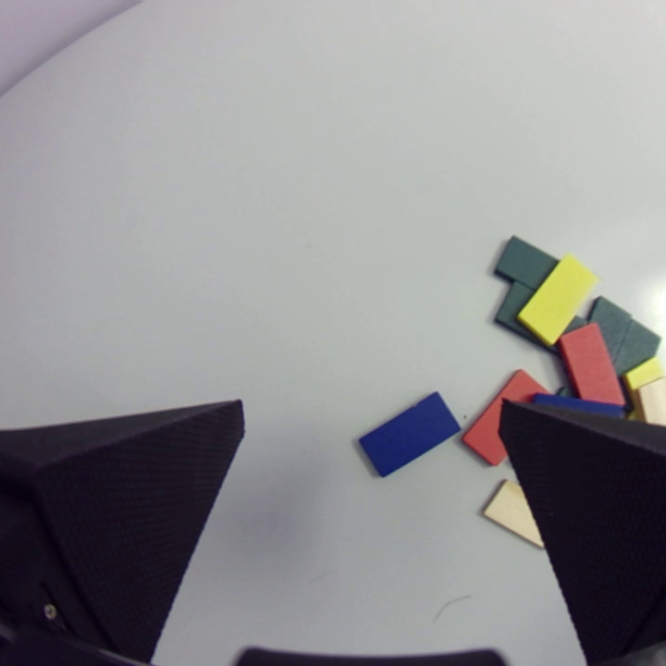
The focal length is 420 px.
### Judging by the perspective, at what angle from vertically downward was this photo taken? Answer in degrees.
16

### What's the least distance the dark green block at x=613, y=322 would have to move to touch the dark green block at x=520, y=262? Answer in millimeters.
27

